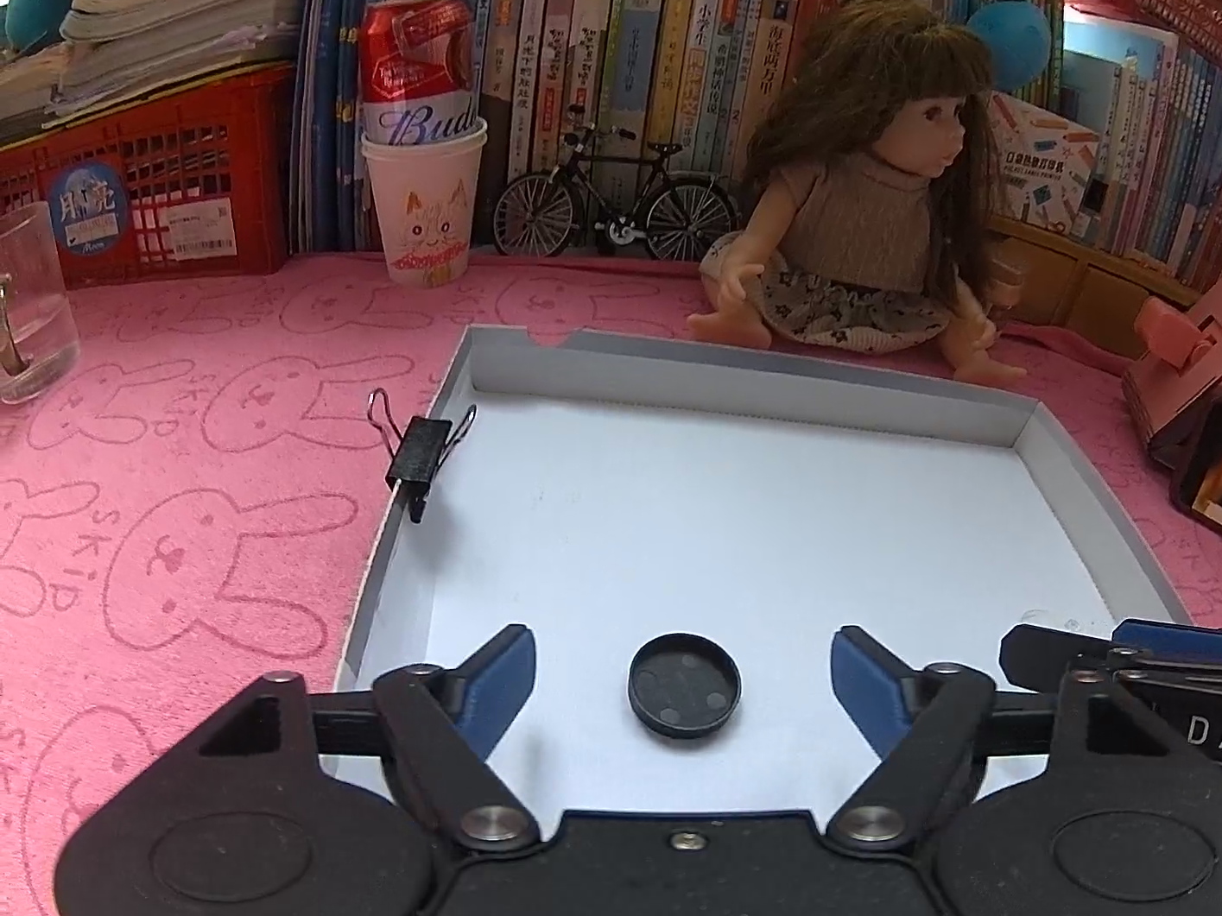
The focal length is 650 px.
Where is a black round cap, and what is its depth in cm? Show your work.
Location: (685, 686)
Edge pixels: (628, 686), (741, 686)
Size in the image = 741 - 628 = 113 px
Real size ≈ 3.5 cm
Distance = focal length * real size / size in the image = 650 * 3.5 / 113 = 20.1 cm
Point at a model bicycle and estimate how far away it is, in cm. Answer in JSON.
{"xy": [610, 197], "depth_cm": 42.6}
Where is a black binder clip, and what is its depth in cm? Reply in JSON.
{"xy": [420, 456], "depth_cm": 20.3}
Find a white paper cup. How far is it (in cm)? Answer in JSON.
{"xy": [428, 201], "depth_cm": 33.3}
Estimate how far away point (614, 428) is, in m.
0.287
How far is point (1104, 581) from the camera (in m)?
0.260
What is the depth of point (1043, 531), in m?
0.289
